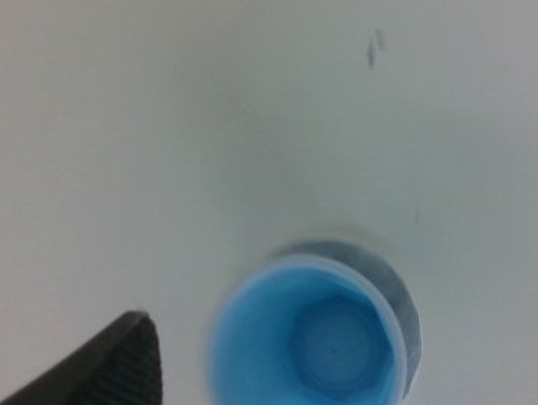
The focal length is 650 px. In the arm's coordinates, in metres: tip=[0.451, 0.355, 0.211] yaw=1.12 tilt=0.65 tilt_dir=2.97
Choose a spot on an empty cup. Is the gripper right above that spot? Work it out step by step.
Empty cup: pixel (309, 368)
Spot straight below the gripper: (418, 369)
Offset right in the picture ≈ -0.047 m
Offset up in the picture ≈ 0.002 m
Picture right, in the arm's axes = (cos(yaw), sin(yaw)) = (cos(1.12), sin(1.12)) = (0.436, 0.900)
Picture up, in the arm's axes = (-sin(yaw), cos(yaw)) = (-0.900, 0.436)
Move = offset right × picture right + offset up × picture up = -0.047 × (0.436, 0.900) + 0.002 × (-0.900, 0.436) = (-0.022, -0.041) m
New position = tip + move = (0.451, 0.355) + (-0.022, -0.041) = (0.429, 0.314) m
Distance to move = √((-0.022)² + (-0.041)²) = 0.047 m
Lined up (within 0.02 m)? 0.047 ≥ 0.02, so no
